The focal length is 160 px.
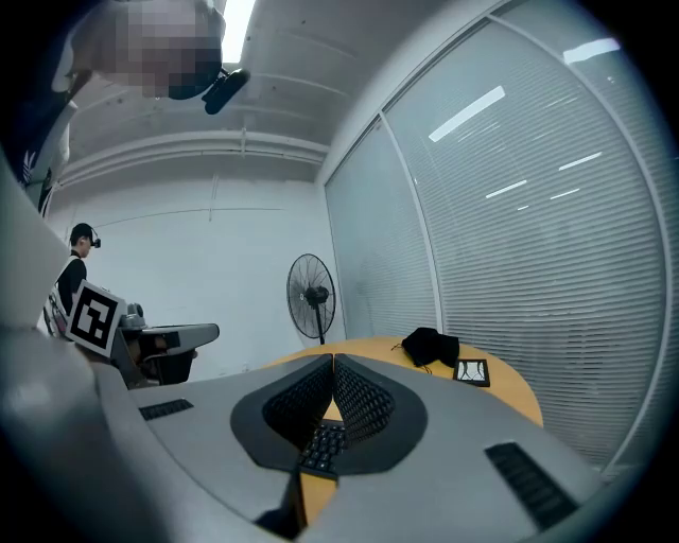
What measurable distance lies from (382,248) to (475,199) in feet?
2.199

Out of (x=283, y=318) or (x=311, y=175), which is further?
(x=311, y=175)

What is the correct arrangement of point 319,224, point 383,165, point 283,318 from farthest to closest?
point 319,224 → point 283,318 → point 383,165

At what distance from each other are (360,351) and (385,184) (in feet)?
3.567

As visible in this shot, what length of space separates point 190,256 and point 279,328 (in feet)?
3.949

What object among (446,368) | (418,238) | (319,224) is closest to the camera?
(446,368)

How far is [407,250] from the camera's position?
94.5cm

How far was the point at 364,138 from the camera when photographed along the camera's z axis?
1140mm

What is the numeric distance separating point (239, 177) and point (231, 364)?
83.30 inches

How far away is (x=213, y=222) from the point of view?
4.705ft

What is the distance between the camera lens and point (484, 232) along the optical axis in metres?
0.554

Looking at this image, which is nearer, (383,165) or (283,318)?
(383,165)

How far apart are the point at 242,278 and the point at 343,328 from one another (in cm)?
118.5

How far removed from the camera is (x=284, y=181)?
1.882 meters

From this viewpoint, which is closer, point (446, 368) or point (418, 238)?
point (446, 368)

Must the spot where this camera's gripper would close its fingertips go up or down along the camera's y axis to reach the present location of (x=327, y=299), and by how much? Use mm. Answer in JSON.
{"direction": "down", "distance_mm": 202}

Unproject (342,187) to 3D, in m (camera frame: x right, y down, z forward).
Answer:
(0.027, -0.870, 1.516)

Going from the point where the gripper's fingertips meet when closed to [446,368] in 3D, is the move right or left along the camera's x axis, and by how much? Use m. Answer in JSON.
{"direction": "right", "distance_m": 0.369}

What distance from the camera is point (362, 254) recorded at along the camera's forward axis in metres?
1.349

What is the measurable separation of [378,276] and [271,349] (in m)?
1.303

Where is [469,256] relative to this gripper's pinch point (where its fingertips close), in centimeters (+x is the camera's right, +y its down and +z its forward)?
(61.4, -13.0, 52.2)

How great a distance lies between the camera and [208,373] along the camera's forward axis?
1168 millimetres

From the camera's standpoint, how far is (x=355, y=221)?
1.384 meters

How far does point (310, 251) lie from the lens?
1.858 m

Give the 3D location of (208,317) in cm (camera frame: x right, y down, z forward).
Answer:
(-128.9, 44.3, 129.1)

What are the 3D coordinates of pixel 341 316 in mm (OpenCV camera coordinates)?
(17, 476, 1699)

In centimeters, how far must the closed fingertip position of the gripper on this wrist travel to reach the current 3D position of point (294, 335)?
171.8
